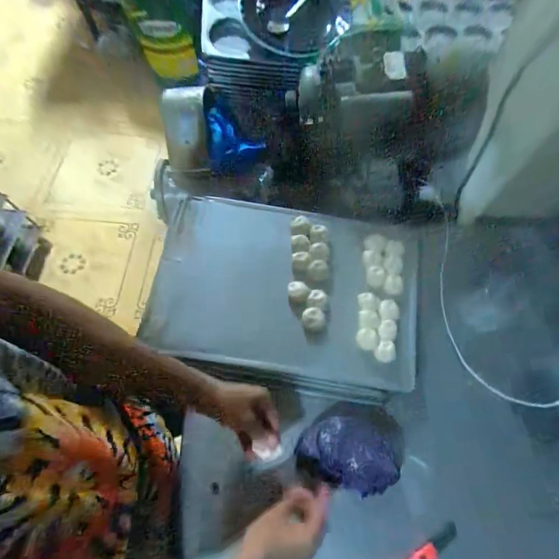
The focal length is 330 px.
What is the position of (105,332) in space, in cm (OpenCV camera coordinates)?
(-20.7, 6.6, 41.0)

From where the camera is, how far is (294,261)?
0.634 m

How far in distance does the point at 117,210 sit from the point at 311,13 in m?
1.330

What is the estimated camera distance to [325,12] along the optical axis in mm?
775

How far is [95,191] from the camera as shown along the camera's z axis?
1.842 metres

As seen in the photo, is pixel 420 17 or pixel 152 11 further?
pixel 152 11

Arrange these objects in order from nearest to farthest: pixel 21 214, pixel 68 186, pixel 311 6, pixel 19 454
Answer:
pixel 19 454 < pixel 311 6 < pixel 21 214 < pixel 68 186

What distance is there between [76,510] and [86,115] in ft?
7.367

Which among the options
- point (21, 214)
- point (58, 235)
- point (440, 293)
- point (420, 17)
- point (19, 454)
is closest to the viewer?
point (19, 454)

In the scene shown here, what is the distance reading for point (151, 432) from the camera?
48.2 cm

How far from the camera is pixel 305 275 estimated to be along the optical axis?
62.2cm

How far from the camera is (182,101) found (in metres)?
0.774

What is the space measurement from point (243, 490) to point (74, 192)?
6.158ft

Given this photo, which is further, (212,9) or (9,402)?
(212,9)

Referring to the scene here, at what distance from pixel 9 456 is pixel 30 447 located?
0.018m

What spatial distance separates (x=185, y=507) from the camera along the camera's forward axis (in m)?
0.507

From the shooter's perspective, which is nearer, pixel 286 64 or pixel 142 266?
pixel 286 64

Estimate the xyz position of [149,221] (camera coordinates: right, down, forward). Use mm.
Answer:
(-619, -269, 1688)

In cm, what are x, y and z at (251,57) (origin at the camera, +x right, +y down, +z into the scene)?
(-5.6, -49.2, 79.8)

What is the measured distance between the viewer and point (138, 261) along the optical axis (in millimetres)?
1607

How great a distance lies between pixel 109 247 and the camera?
162.8 cm

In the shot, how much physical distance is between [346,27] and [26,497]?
926 mm

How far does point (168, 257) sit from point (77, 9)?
2.293 meters
